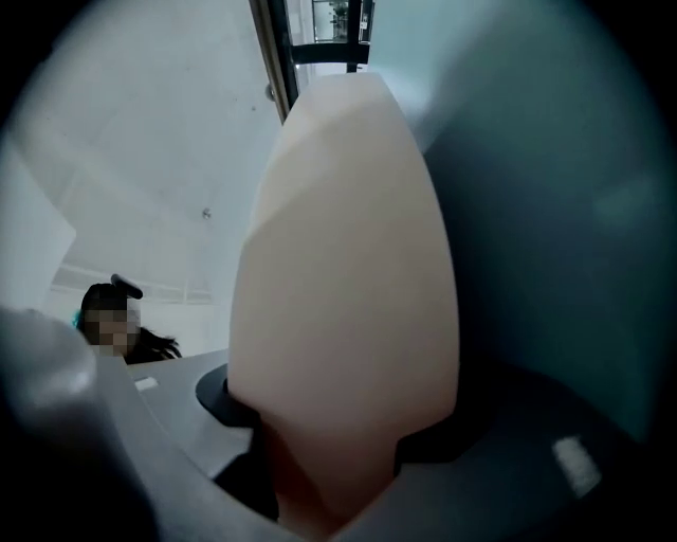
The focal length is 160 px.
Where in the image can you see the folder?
(348, 254)

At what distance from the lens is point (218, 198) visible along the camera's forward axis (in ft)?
7.427

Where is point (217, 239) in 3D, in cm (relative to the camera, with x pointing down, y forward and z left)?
(-44.8, 236.3, 211.5)

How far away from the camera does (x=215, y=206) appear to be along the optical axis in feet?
7.313

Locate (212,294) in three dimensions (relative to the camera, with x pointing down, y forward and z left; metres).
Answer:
(0.522, 2.392, 2.272)

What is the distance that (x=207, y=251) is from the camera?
224.1cm

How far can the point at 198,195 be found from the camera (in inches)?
74.94

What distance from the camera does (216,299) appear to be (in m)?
2.436

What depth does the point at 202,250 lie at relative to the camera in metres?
2.143

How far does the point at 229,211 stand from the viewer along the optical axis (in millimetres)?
2466

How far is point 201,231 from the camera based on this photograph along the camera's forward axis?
207.6 cm
